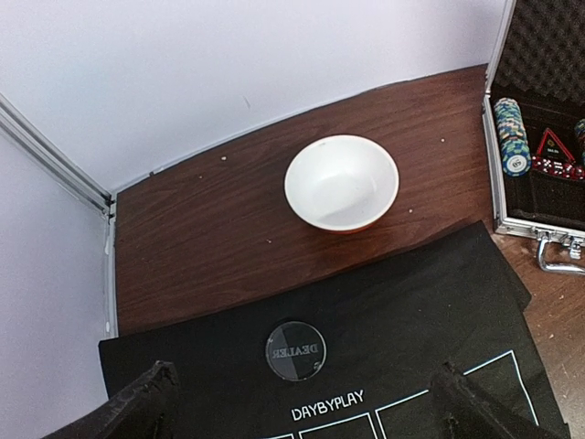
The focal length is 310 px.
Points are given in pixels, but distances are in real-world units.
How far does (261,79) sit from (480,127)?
0.316 m

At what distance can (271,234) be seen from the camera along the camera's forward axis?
361 mm

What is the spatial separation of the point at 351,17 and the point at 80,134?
420 millimetres

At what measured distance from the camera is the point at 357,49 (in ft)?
1.257

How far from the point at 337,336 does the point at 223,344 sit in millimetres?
121

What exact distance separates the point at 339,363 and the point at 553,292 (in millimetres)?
252

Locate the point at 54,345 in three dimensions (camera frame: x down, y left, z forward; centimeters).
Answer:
(14.6, 30.9, 28.0)

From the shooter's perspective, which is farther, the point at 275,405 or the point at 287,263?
the point at 287,263

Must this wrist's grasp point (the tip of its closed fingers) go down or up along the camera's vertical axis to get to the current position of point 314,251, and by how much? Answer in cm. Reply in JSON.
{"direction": "up", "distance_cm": 2.6}

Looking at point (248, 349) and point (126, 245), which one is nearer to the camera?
point (248, 349)

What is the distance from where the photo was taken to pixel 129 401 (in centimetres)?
6.6

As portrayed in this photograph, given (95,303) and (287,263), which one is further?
(95,303)

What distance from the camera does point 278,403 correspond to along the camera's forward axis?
0.890ft

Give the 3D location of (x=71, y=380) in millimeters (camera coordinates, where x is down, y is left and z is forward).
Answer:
(192, 290, 281)

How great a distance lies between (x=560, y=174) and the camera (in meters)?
0.299

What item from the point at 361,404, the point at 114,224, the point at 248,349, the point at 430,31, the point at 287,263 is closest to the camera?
the point at 361,404

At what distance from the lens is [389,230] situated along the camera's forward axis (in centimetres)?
33.4

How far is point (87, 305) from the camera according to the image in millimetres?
367

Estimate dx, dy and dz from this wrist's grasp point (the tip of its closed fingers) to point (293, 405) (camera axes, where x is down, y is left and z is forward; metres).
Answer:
(0.121, 0.009, 0.175)

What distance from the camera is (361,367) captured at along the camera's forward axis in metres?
0.272

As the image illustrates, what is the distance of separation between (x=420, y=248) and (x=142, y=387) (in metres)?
0.288

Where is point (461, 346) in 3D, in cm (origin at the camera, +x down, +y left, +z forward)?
(11.3, -15.4, 25.5)

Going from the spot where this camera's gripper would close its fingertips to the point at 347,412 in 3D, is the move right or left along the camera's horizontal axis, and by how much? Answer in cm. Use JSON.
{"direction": "right", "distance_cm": 4.3}

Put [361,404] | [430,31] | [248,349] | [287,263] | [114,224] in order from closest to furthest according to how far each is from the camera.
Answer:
[361,404]
[248,349]
[287,263]
[430,31]
[114,224]

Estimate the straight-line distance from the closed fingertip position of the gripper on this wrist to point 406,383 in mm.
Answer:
211

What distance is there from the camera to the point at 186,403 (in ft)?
0.926

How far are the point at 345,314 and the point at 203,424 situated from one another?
19.5cm
